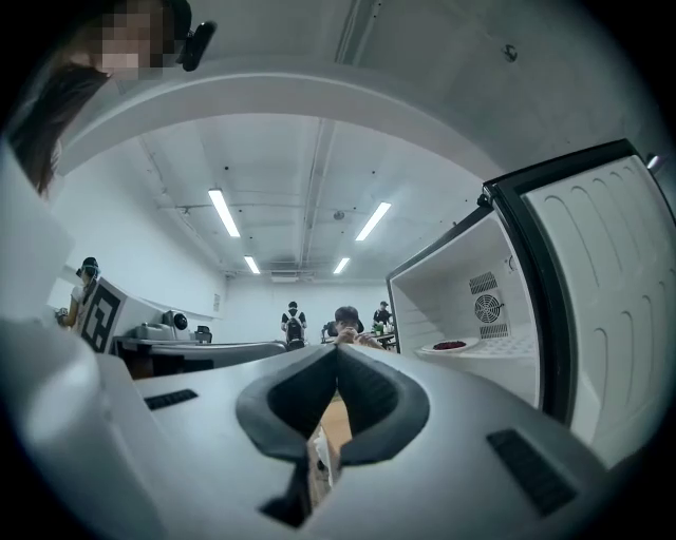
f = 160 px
1. Give me the direct distance from the plate seen at (x=449, y=346) to pixel (x=221, y=250).
519cm
2. Give me the direct distance from pixel (x=410, y=245) to pixel (x=213, y=311).
662cm
3. Give me the direct distance from pixel (x=238, y=201) to pixel (x=317, y=169).
168cm
4. Give me the direct distance from pixel (x=455, y=203) to pixel (x=418, y=194).
120cm
5. Find which of pixel (x=410, y=245) and the plate seen at (x=449, y=346) lies farther from the camera.
pixel (x=410, y=245)
6. Pick the nearer of pixel (x=418, y=194) and pixel (x=221, y=250).
pixel (x=418, y=194)
